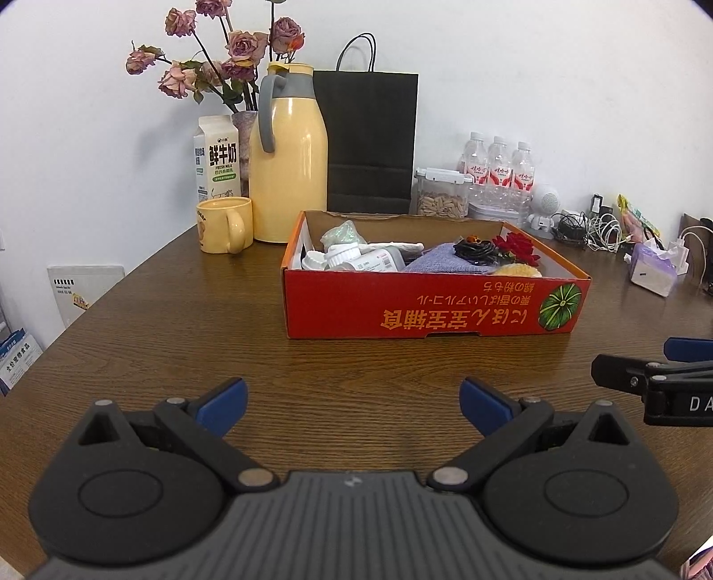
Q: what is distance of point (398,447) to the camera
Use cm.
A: 20.5 cm
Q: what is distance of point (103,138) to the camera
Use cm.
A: 66.7 cm
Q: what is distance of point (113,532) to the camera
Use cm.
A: 3.4 cm
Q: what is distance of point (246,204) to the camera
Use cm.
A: 50.6 cm
